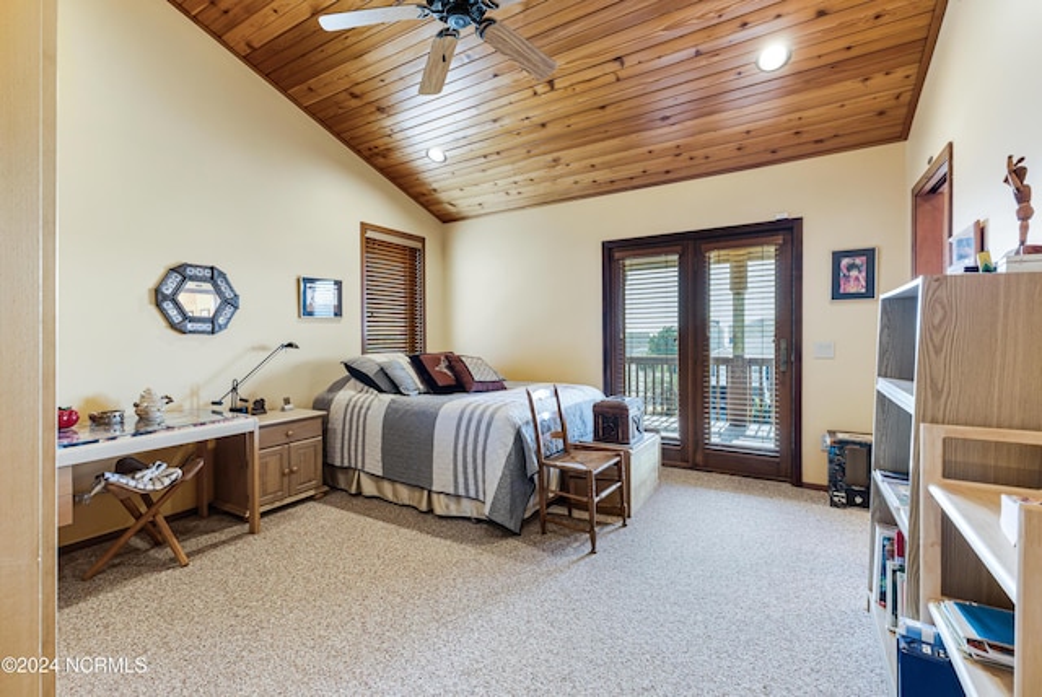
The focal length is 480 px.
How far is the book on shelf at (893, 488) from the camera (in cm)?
181.1
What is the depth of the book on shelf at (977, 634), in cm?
106.5
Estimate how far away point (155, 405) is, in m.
2.760
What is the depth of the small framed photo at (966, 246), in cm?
217.0
